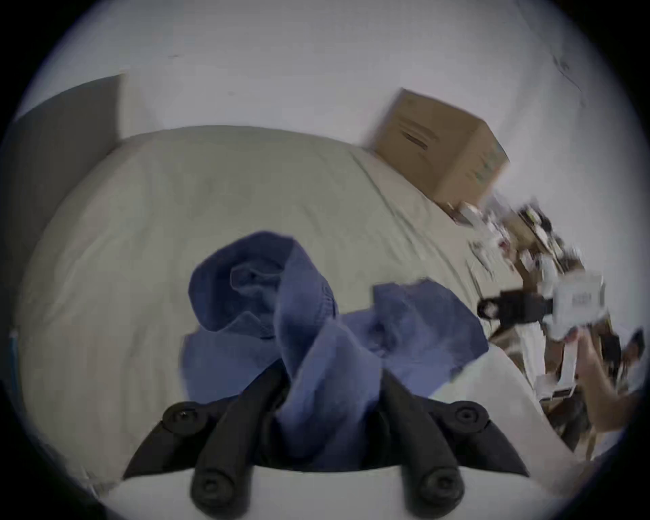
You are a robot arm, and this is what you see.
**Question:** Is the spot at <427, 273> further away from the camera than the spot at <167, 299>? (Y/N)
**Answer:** Y.

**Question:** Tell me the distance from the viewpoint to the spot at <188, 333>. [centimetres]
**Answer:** Approx. 18.0 centimetres.

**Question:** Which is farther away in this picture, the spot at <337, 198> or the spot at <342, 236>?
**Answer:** The spot at <337, 198>.

